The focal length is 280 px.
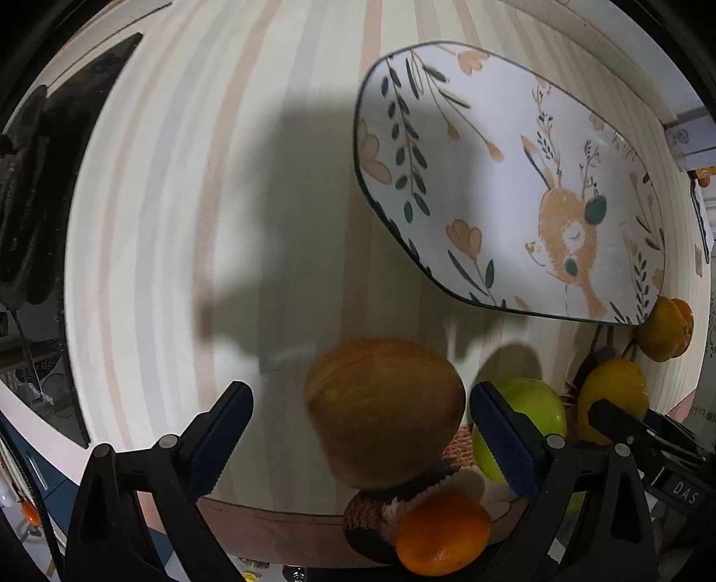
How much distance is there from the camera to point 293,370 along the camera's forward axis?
0.113m

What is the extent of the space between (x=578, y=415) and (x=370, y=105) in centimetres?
22.7

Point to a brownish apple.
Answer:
[385, 412]

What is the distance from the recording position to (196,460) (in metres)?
0.061

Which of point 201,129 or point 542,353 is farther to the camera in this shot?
point 542,353

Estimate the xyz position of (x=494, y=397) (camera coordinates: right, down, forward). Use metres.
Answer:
(0.051, 0.036, 0.092)

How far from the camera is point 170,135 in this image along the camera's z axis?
97 millimetres

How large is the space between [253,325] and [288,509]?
0.107m

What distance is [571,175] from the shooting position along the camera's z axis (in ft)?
0.359

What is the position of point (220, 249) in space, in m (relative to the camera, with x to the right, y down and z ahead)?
(-0.060, -0.024, 0.106)

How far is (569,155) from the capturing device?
4.23 inches

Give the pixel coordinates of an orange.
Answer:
(441, 535)

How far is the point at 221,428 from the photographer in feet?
0.260

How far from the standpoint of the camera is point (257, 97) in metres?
0.100

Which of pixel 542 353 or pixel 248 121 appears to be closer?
pixel 248 121

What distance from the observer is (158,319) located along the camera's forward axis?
0.105 metres

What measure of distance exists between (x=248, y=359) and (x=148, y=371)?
6.0cm

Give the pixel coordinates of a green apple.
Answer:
(533, 412)

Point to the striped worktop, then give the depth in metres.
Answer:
(179,224), 0.103 metres

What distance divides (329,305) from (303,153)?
6.8cm
